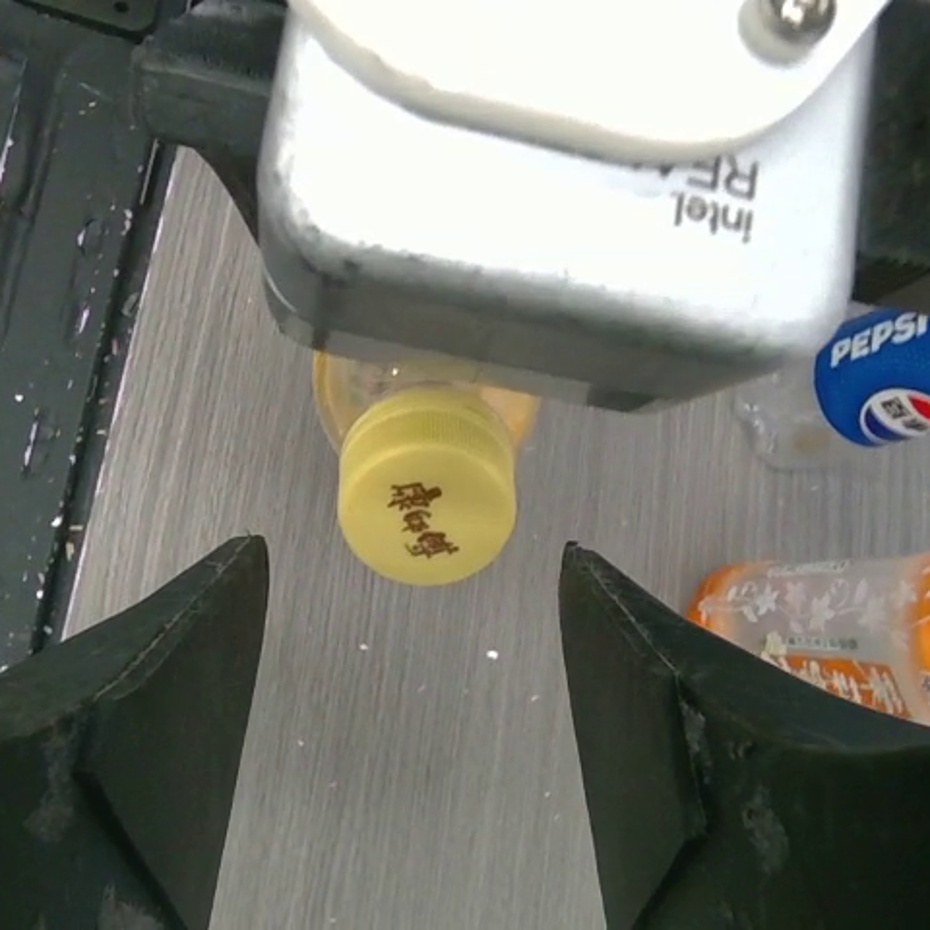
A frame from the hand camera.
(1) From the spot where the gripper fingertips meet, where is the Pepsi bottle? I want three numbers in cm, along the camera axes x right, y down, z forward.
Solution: (20.4, -5.4, 19.2)
